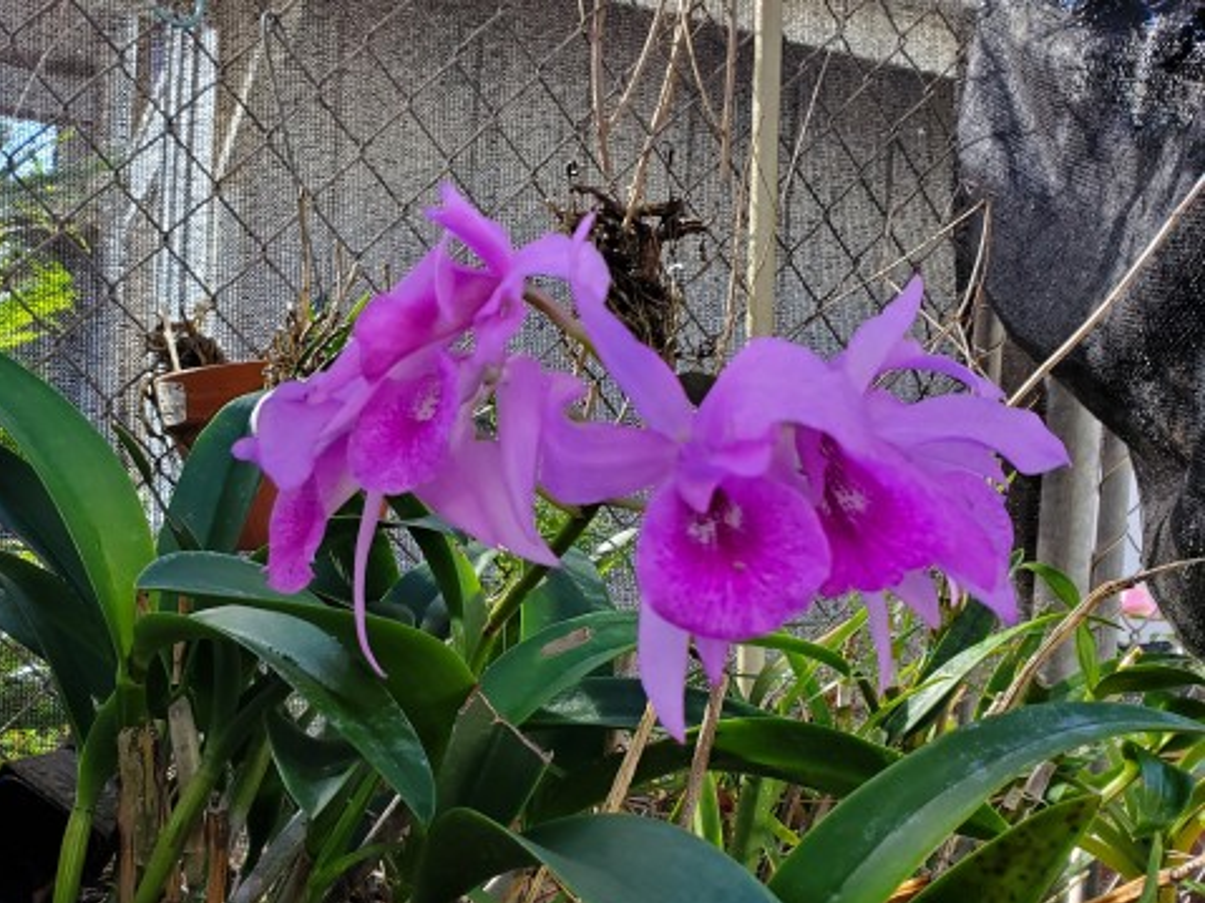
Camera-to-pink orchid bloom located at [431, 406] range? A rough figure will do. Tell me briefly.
Roughly 97 cm.
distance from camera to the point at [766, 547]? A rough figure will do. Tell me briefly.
It's about 90 cm away.
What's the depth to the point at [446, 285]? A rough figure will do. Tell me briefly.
It's about 96 cm away.
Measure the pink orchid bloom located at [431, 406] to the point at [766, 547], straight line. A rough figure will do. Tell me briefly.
approx 16 cm
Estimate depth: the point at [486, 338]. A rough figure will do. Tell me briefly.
It's roughly 96 cm from the lens.
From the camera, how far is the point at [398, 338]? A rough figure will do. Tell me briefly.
96 cm.
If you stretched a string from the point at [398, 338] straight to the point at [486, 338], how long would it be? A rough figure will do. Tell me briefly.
That's roughly 4 cm.
